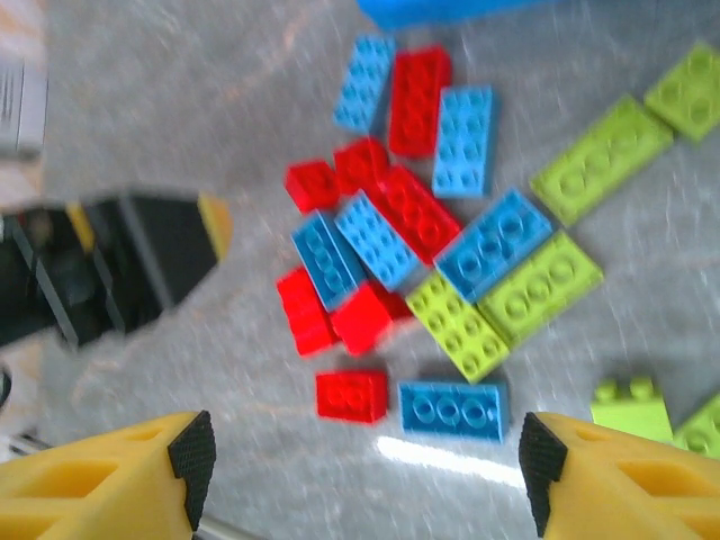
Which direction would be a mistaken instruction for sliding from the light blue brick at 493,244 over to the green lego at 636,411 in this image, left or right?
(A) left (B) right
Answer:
A
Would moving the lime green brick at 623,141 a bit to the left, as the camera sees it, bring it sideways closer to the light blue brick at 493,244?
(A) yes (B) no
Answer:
A
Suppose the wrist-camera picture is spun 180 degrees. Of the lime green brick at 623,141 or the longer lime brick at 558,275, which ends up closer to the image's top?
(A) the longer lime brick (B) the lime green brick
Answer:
A
